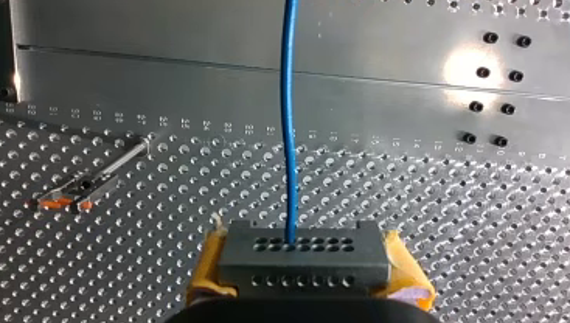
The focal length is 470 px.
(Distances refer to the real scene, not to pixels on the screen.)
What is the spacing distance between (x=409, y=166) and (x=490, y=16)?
15.0 centimetres

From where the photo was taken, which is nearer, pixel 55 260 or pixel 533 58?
pixel 533 58

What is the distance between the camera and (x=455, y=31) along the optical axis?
1.360 feet

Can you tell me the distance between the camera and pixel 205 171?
0.46 metres

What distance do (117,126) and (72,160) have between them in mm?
56

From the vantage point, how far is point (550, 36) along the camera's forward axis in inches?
16.30

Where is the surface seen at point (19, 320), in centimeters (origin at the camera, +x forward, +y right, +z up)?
(49.9, -28.2, -16.9)

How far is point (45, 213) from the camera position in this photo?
46.7cm

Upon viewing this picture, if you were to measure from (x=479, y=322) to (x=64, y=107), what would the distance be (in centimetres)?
47.0

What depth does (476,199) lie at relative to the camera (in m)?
0.46

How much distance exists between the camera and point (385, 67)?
0.42m

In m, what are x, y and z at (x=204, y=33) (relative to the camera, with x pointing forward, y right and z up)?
(0.419, -0.071, 0.113)

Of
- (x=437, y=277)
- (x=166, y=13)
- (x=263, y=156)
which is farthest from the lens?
(x=437, y=277)

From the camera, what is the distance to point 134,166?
1.485 feet

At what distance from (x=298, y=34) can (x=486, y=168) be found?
0.22m

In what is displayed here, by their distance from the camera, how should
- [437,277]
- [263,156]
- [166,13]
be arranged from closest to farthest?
[166,13] → [263,156] → [437,277]

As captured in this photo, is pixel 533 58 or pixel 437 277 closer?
pixel 533 58

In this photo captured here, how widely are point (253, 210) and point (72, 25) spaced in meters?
0.23

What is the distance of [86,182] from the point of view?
1.074ft

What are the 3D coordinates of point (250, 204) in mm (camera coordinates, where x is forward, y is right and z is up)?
(461, -34, -42)

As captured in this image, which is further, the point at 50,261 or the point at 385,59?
the point at 50,261

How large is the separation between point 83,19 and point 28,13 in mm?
47

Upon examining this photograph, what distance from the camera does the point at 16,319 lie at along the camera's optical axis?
0.50 metres
